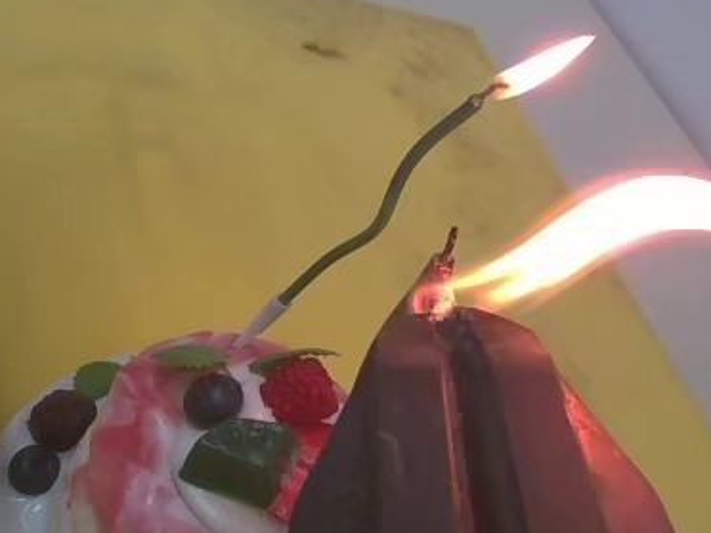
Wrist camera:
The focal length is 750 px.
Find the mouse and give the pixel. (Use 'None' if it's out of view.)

None

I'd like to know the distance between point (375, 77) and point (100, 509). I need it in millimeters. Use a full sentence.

The Euclidean distance from point (375, 77) to point (100, 509) measures 366 mm.

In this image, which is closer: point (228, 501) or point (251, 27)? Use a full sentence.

Measured from the camera, the closer of point (228, 501) and point (251, 27) is point (228, 501).

